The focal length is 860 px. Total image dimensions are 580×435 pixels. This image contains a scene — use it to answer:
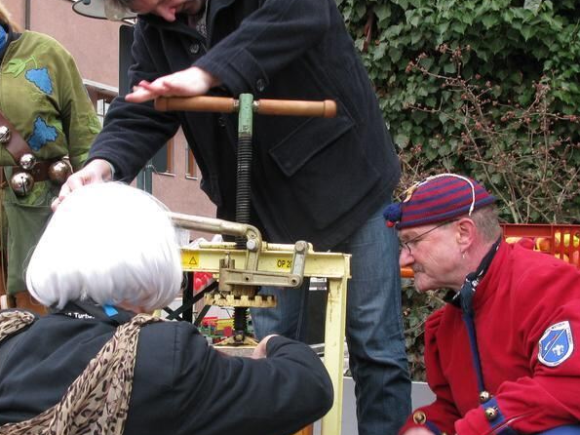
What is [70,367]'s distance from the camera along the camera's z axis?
1452 millimetres

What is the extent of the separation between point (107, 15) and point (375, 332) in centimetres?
125

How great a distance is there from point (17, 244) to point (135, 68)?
88 centimetres

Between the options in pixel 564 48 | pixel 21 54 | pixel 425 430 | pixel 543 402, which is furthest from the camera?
pixel 564 48

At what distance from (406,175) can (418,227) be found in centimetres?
403

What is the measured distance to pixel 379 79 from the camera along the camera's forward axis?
6.49 metres

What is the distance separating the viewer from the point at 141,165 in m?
2.55

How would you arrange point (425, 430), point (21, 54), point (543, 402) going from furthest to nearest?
point (21, 54) → point (425, 430) → point (543, 402)

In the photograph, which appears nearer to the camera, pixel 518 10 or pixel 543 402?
pixel 543 402

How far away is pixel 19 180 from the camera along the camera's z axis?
3.06 meters

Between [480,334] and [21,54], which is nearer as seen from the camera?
[480,334]

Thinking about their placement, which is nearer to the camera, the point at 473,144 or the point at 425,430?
the point at 425,430

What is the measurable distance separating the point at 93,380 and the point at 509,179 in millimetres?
4667

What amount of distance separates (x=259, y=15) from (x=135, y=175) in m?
0.70

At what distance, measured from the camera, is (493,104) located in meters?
6.16

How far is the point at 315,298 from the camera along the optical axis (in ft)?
14.2

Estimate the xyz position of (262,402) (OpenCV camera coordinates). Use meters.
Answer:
(-0.05, 0.33, 1.53)

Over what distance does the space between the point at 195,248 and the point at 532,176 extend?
4082mm

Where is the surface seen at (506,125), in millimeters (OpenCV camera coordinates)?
(1492, -634, 6113)

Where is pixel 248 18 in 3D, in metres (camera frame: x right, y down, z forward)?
(-0.10, -0.49, 2.12)

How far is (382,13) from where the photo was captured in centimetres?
637

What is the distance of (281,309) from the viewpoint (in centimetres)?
259

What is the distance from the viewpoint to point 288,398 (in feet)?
5.16
